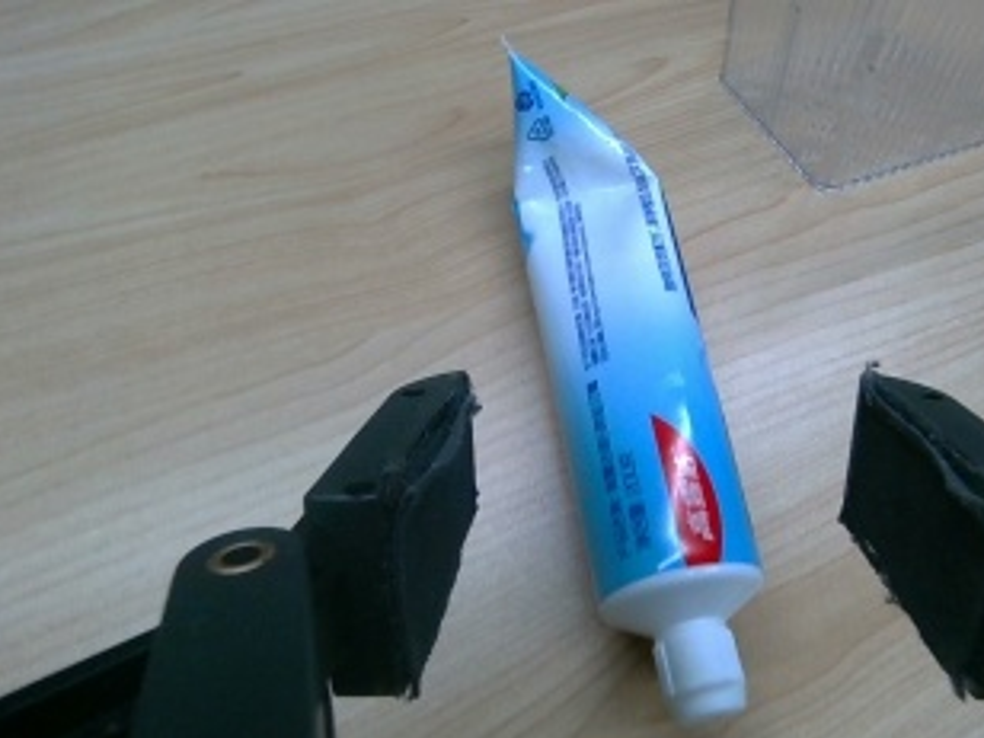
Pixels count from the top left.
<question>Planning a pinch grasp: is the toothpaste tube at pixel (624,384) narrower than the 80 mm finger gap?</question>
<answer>yep</answer>
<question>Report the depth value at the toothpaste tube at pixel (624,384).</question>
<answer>16.8 cm</answer>
